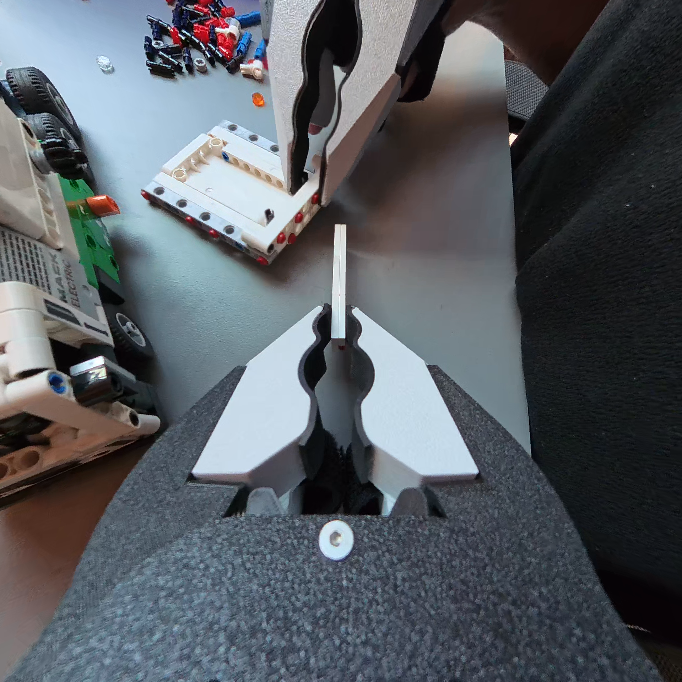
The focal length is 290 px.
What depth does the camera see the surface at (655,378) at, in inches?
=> ~4.6 in.
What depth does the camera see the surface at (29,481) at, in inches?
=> ~3.9 in.
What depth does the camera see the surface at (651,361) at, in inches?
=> ~4.7 in.
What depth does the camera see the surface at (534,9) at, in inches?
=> ~7.6 in.
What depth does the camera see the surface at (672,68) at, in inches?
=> ~4.8 in.
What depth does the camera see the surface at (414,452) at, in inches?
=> ~2.7 in.
